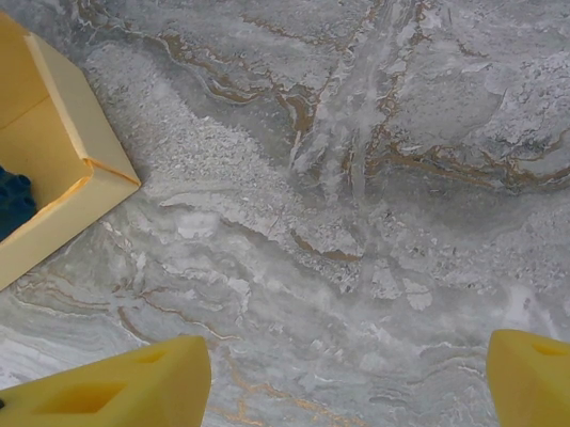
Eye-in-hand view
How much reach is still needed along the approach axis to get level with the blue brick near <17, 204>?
5.7in
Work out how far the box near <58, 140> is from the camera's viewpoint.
10.3in
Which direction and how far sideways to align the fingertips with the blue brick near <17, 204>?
left 7.5in
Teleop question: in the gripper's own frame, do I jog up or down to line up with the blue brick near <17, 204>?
down
